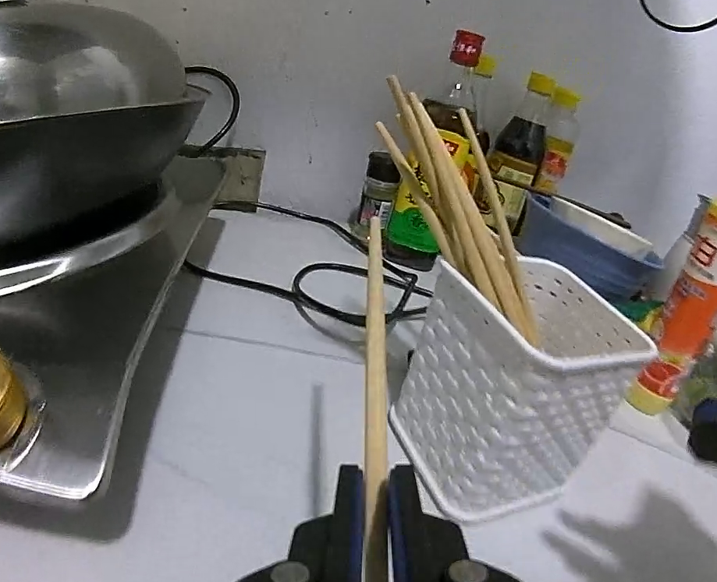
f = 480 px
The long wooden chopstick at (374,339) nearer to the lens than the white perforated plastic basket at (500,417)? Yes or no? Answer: yes
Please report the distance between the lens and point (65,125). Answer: 18.0 cm
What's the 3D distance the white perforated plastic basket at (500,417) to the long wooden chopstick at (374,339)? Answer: 8.3 cm
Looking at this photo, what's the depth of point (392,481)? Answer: 10.8 cm
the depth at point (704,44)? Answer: 52.6 cm
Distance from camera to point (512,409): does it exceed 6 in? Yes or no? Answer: yes
